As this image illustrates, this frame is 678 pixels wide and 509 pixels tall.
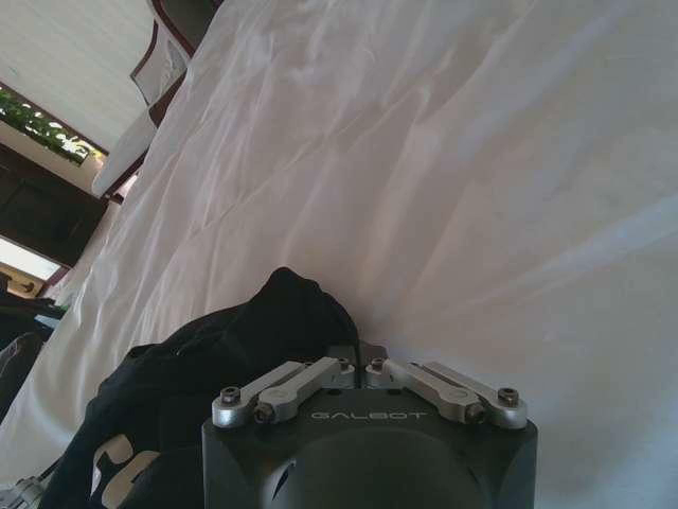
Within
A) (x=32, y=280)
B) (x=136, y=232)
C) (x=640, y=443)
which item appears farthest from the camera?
(x=32, y=280)

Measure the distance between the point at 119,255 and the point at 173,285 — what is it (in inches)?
9.94

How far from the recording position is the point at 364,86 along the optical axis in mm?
359

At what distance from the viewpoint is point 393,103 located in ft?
1.026

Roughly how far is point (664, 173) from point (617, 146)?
0.081 ft

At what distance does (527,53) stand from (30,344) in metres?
0.726

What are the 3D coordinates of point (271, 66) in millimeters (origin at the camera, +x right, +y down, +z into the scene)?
(-85, -264, 566)

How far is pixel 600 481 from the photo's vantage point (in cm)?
12.6

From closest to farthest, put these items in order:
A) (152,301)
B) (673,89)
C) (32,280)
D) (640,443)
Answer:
(640,443) < (673,89) < (152,301) < (32,280)

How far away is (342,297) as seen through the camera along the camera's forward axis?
244mm

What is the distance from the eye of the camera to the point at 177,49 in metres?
2.552

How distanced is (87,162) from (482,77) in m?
5.462

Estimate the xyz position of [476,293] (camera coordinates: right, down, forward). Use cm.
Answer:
(6.4, 1.6, 18.6)

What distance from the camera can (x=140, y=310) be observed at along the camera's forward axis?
18.26 inches

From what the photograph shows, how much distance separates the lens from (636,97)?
0.182m

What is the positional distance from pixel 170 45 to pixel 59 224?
255.1 centimetres

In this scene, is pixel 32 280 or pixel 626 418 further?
pixel 32 280

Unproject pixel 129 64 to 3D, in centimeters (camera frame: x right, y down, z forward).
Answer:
(-164.0, -156.3, 329.6)

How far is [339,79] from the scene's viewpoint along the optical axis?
40.4cm

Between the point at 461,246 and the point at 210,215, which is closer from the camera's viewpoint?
the point at 461,246

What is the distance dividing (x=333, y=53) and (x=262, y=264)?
26.7 centimetres

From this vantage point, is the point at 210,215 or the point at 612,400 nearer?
the point at 612,400

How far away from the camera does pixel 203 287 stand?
0.353 m
